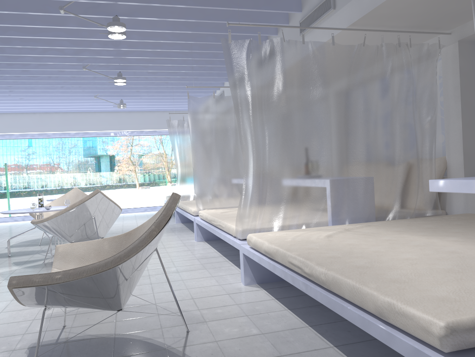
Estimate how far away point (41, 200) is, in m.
4.979
